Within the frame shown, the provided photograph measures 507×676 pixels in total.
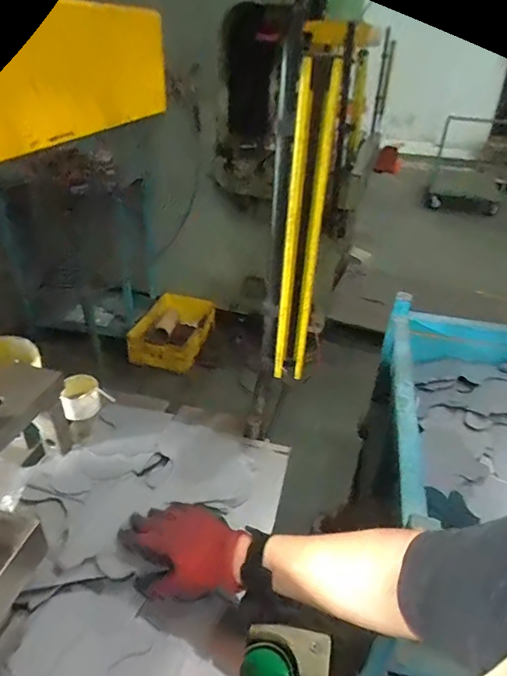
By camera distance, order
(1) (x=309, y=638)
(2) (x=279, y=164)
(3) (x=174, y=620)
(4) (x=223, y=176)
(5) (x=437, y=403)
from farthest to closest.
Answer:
(4) (x=223, y=176) → (5) (x=437, y=403) → (2) (x=279, y=164) → (1) (x=309, y=638) → (3) (x=174, y=620)

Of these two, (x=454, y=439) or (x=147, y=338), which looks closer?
(x=454, y=439)

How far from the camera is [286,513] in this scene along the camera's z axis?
2.341 meters

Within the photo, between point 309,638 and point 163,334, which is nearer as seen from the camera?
point 309,638

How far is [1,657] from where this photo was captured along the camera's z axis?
0.471m

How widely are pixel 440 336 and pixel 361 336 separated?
1.316 metres

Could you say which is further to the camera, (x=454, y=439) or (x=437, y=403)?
(x=437, y=403)

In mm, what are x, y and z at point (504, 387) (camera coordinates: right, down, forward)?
(592, 117, 1057)

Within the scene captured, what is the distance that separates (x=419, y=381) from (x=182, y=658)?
816 millimetres

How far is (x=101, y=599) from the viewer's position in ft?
1.675

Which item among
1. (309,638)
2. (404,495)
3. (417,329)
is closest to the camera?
(309,638)

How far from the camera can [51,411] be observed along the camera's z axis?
663 mm

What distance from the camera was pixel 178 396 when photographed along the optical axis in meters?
2.513

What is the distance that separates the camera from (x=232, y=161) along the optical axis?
2028 mm

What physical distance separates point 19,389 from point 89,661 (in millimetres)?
349

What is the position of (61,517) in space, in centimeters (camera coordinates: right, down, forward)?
(-25.5, 23.8, 59.5)

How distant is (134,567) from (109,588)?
0.034 m

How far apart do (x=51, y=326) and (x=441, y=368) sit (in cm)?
233.2

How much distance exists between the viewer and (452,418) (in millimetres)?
979

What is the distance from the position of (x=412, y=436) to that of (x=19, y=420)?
70.4cm

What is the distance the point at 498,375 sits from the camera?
109.5cm

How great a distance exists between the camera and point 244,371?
2442 mm

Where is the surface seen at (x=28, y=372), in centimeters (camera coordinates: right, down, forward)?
(-33.8, 5.2, 67.4)
